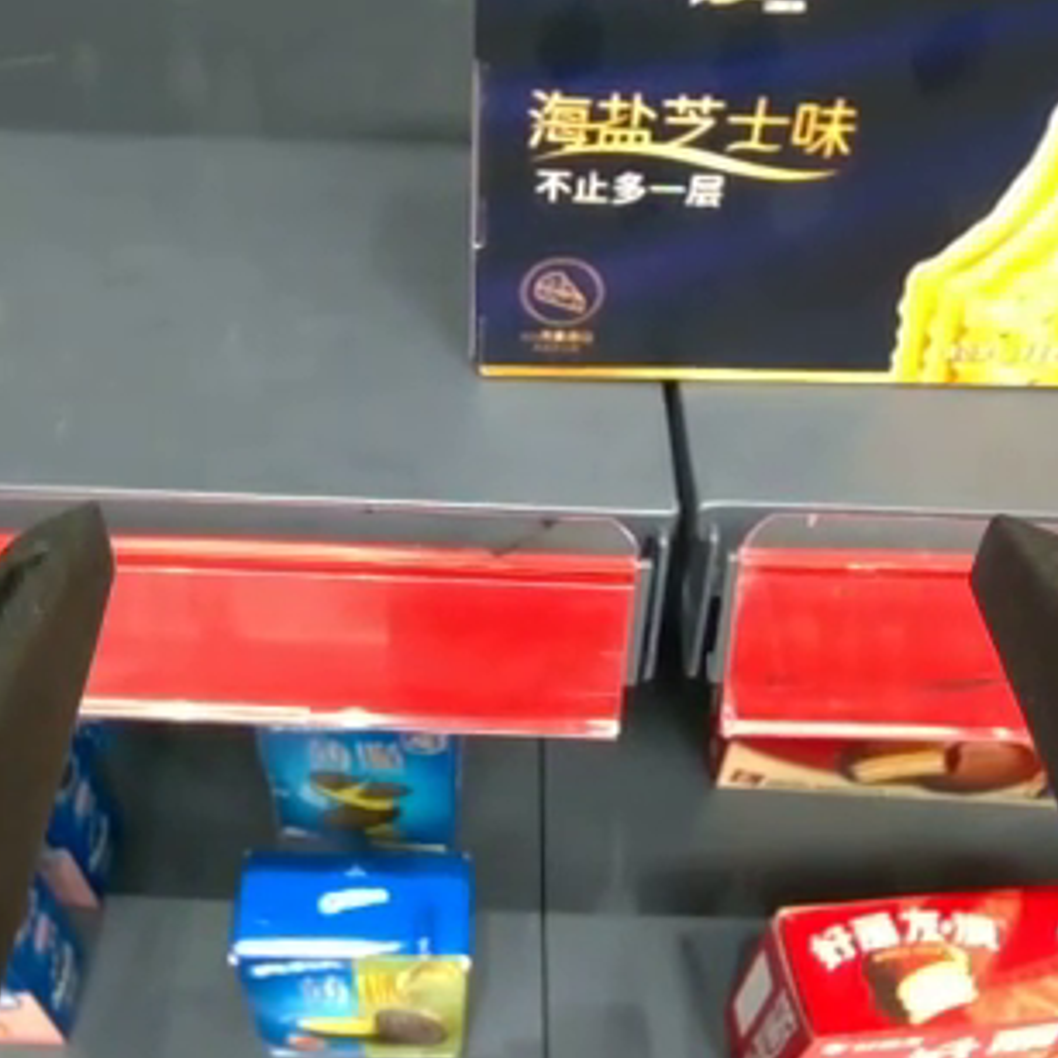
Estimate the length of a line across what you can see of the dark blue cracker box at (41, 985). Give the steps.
Actual size: about 5.9 cm
Edges: (26, 1043), (61, 914)
Size in the image = sqrt((61 - 26)^2 + (1043 - 914)^2) = 134 px
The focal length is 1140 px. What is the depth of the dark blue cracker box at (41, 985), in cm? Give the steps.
Depth = focal length * actual size / size in the image = 1140 * 5.9 / 134 = 50.2 cm
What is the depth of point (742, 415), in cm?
24.3
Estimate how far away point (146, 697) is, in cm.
24.0
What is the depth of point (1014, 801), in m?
0.62
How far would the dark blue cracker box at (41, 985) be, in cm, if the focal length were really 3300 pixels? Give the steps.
Depth = focal length * actual size / size in the image = 3300 * 5.9 / 134 = 145.3 cm
